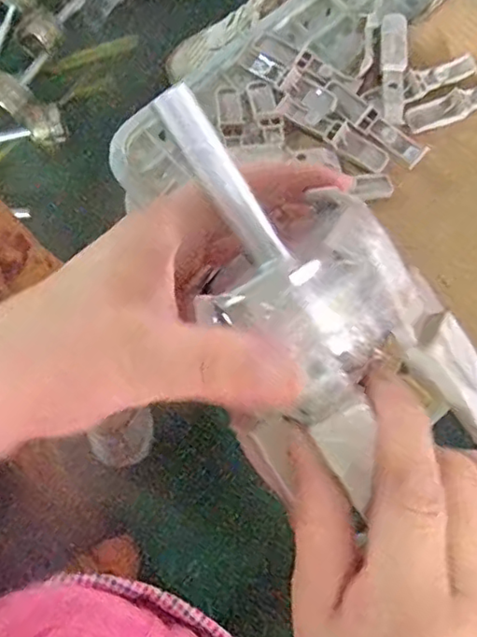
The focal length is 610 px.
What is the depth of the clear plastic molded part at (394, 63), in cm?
48.7
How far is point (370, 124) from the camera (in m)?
0.469
